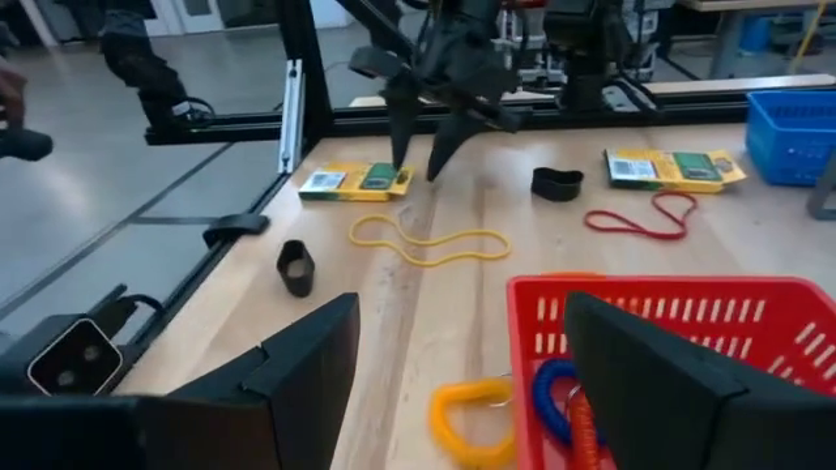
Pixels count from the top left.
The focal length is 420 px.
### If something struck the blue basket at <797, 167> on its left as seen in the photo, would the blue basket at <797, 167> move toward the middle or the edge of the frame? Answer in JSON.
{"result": "the edge"}

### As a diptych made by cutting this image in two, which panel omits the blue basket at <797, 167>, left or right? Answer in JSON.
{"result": "left"}

